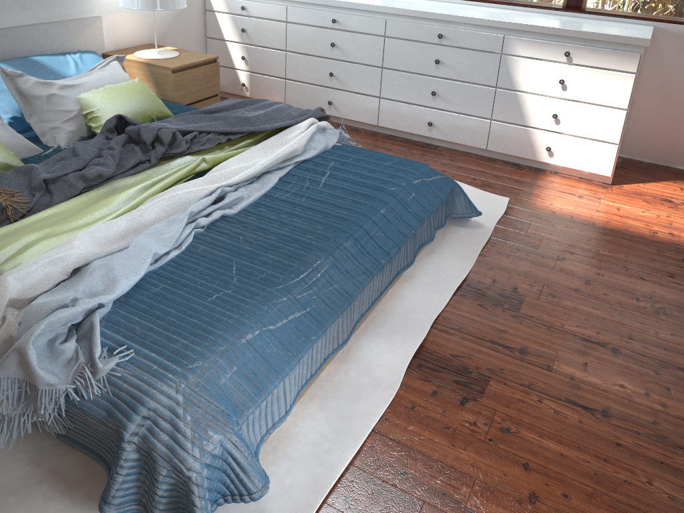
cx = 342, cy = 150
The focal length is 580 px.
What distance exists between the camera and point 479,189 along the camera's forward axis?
3.33 metres

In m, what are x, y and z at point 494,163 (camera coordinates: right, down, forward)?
(0.97, 0.08, 3.71)

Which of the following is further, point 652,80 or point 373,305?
point 652,80

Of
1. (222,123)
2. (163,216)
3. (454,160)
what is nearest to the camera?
(163,216)

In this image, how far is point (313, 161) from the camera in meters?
2.80

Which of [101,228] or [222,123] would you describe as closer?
[101,228]

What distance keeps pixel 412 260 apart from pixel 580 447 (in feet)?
3.03

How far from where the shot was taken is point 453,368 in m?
1.96

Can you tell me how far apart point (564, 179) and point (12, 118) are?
3070 mm

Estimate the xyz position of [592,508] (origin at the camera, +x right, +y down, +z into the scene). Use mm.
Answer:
(650, 928, 1511)

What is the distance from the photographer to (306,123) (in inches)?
118

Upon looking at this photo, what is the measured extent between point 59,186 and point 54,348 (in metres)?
0.88

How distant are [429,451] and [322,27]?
3017mm

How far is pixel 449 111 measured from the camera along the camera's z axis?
382 cm

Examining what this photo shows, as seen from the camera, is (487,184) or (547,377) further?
(487,184)

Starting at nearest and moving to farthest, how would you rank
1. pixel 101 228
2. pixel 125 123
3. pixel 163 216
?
pixel 101 228 < pixel 163 216 < pixel 125 123

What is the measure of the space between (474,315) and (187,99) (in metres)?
2.25

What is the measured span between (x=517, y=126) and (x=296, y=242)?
205cm

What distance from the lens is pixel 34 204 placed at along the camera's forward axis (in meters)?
2.12

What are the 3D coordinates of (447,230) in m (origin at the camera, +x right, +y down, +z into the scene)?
(0.51, 0.39, 2.82)

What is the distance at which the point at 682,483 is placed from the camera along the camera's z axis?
1594mm

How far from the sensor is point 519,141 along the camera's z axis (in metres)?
3.65

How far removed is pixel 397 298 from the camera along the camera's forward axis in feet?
7.49
